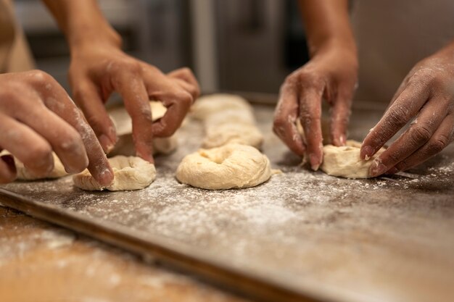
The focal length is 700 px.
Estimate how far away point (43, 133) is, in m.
0.582
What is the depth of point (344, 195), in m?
0.639
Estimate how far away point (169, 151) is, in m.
0.803
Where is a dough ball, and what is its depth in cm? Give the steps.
Position in the image: (225, 168)
Edges: (177, 170), (270, 166)
Apparent size = sqrt((270 - 177)**2 + (170 - 166)**2) = 93 px
Actual size ~ 9.0 cm
Distance = focal length * actual size / apparent size = 700 * 9.0 / 93 = 67.7 cm
